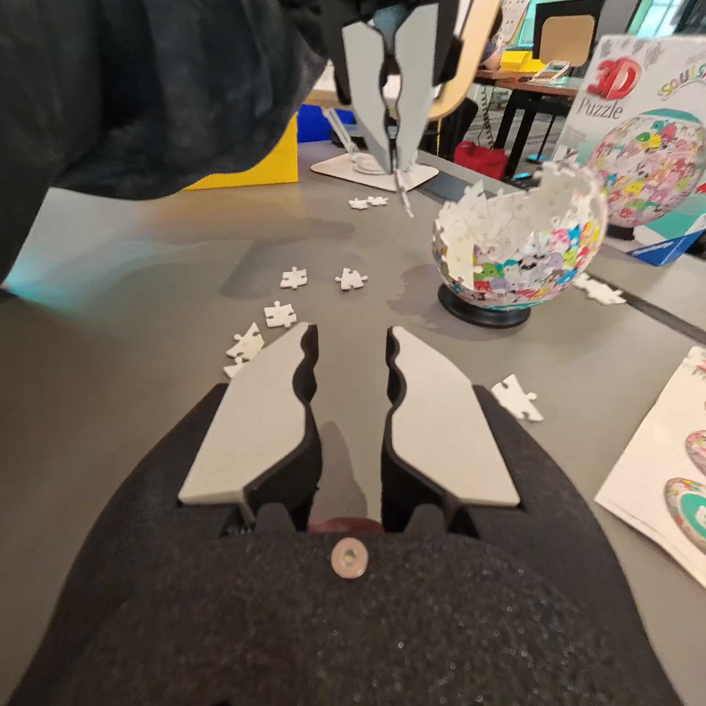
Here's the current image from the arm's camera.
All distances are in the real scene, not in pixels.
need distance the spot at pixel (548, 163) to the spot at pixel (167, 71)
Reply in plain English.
Measured in 3D, the distance from the spot at pixel (548, 163) to the spot at pixel (167, 71) is 12.2in.
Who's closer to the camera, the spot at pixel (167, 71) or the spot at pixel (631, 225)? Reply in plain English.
Measured from the camera, the closer of the spot at pixel (167, 71) and the spot at pixel (631, 225) is the spot at pixel (167, 71).
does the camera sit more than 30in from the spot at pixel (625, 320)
No
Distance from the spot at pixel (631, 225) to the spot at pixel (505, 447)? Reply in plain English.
The distance separating the spot at pixel (505, 447) and the spot at pixel (631, 225) is roughly 18.2in.
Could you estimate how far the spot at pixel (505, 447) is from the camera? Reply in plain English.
Judging by eye, the spot at pixel (505, 447) is 2.9in from the camera.
